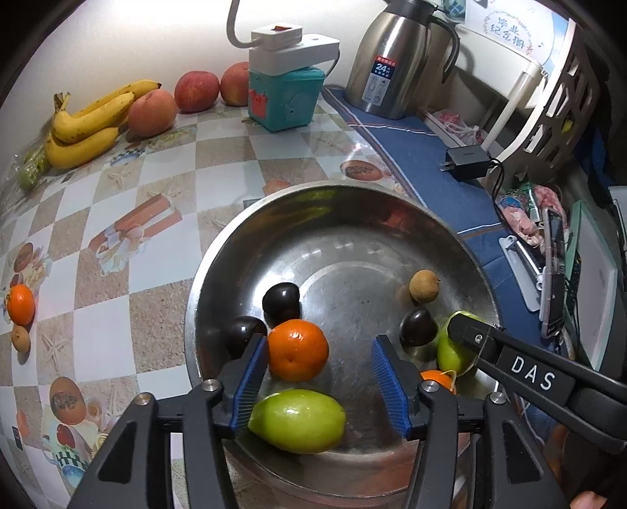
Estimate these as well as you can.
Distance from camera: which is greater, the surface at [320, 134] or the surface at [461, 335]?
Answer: surface at [320, 134]
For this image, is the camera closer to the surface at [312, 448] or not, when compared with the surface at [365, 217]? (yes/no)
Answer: yes
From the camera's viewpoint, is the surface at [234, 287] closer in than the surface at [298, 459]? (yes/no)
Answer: no
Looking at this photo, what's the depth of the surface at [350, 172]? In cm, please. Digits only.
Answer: 24.9
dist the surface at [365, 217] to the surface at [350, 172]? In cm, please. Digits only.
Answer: 7.8
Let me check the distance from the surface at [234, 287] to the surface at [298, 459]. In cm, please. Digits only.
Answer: 11.6
